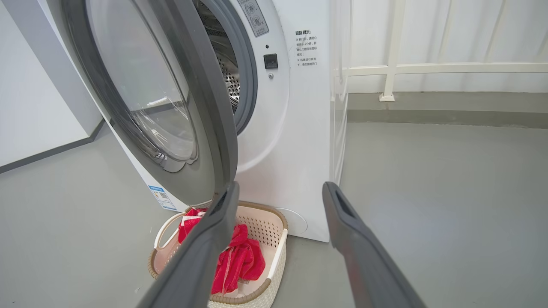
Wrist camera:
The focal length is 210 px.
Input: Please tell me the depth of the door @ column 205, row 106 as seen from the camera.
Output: ~8.4 in
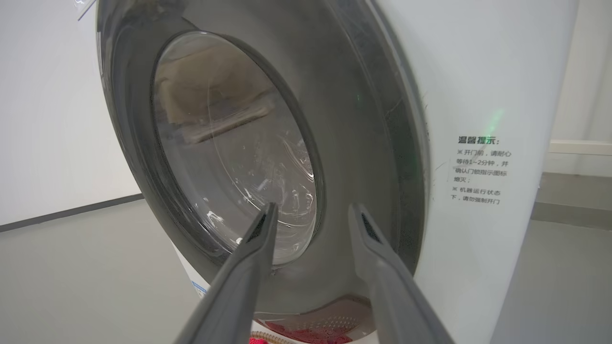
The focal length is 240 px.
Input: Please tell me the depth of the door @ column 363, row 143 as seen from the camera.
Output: ~6.5 in
